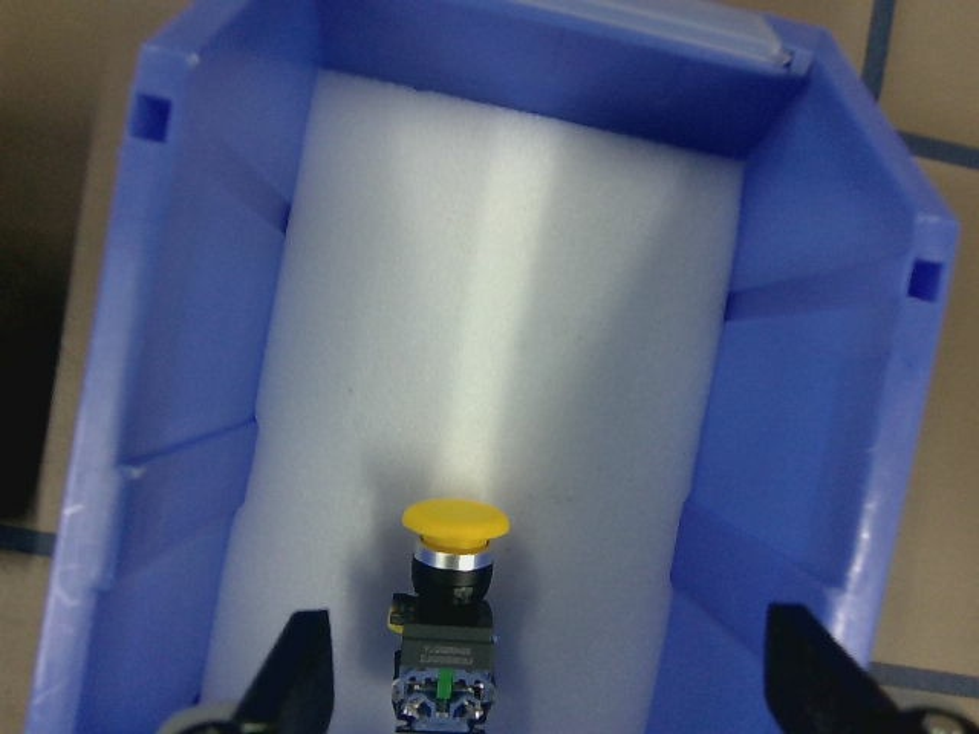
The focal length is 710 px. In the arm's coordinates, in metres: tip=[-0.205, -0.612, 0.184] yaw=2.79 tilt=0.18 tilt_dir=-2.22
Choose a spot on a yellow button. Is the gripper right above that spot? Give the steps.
Yellow button: pixel (453, 526)
Where the gripper would land: (507, 531)
Offset right in the image ≈ -0.022 m
Offset up in the image ≈ 0.004 m
Image right, in the arm's axes = (cos(yaw), sin(yaw)) = (cos(2.79), sin(2.79)) = (-0.939, 0.344)
Image up, in the arm's axes = (-sin(yaw), cos(yaw)) = (-0.344, -0.939)
Move = offset right × image right + offset up × image up = -0.022 × (-0.939, 0.344) + 0.004 × (-0.344, -0.939) = (0.019, -0.011) m
Goal = tip + move = (-0.205, -0.612) + (0.019, -0.011) = (-0.186, -0.623) m
Distance to move = √(0.019² + (-0.011)²) = 0.022 m
Lined up (within 0.02 m)? 0.022 ≥ 0.02, so no
